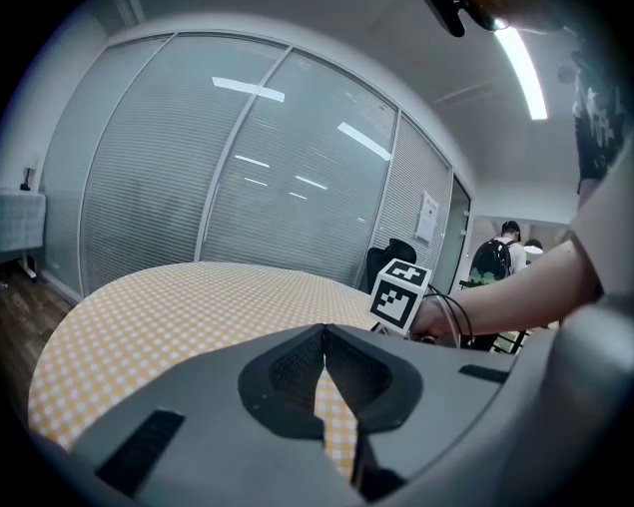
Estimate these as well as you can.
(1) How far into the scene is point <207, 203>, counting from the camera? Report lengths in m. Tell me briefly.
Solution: About 0.682 m from the camera.
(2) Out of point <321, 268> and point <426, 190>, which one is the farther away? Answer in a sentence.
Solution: Point <426, 190> lies farther out.
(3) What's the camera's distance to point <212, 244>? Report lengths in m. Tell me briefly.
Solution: Roughly 0.739 m from the viewpoint.
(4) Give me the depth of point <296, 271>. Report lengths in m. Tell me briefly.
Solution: 0.828 m from the camera.
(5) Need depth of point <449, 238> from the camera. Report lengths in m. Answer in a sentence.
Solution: It's roughly 1.748 m from the lens.
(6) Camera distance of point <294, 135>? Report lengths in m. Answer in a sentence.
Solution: It's roughly 0.774 m from the lens.
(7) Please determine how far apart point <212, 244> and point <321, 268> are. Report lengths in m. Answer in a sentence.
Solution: That's roughly 0.688 m.
